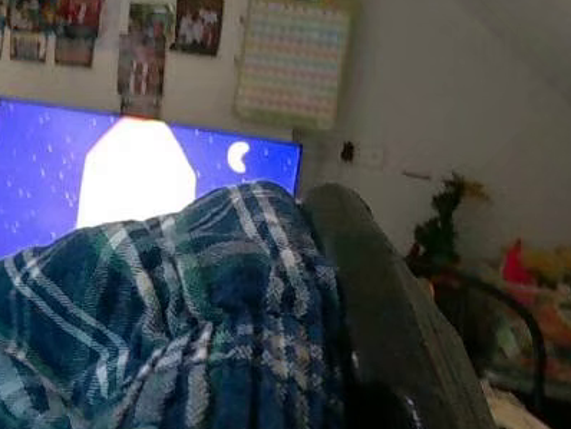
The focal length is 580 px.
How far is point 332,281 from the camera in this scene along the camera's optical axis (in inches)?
2.98

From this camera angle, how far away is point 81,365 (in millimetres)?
84

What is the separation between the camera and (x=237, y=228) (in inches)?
3.51

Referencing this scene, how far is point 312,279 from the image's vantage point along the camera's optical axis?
7.6 centimetres

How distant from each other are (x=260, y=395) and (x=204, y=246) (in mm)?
28

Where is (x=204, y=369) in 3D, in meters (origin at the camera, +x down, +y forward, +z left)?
(0.017, 0.064, 0.009)

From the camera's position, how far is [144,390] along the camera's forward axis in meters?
0.06

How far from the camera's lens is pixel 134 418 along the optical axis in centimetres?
6.2

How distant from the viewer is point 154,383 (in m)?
0.06

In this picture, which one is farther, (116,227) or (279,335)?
(116,227)

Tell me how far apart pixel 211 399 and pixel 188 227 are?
0.122 ft

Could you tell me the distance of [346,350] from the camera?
6.8 cm

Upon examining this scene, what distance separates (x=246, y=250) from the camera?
0.266 feet

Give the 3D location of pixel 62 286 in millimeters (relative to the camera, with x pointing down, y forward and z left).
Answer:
(11, 89, 35)

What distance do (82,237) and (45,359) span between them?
20 mm

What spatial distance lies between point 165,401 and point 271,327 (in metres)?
0.01

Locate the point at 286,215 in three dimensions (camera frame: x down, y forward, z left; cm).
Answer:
(0.0, 9.2, 0.0)
